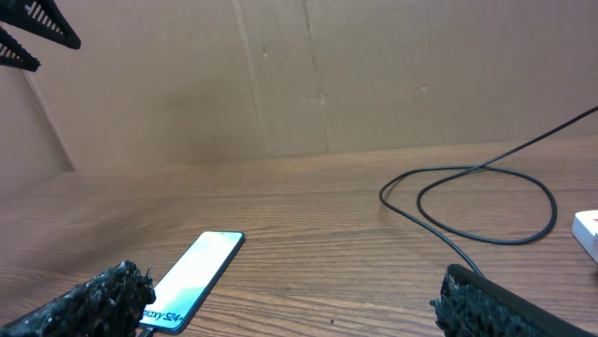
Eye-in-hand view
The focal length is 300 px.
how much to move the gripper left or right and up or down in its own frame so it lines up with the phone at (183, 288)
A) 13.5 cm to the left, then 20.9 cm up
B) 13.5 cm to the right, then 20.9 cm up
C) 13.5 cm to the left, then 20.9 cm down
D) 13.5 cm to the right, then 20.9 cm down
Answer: C
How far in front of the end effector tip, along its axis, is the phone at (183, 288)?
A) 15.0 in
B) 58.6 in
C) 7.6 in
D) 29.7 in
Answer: C
